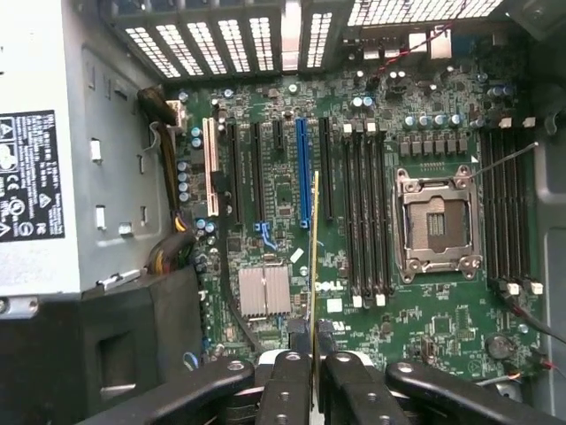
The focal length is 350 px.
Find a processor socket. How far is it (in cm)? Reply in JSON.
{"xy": [435, 210], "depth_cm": 31.1}
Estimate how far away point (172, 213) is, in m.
0.317
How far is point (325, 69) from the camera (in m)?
0.309
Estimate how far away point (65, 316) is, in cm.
17.3
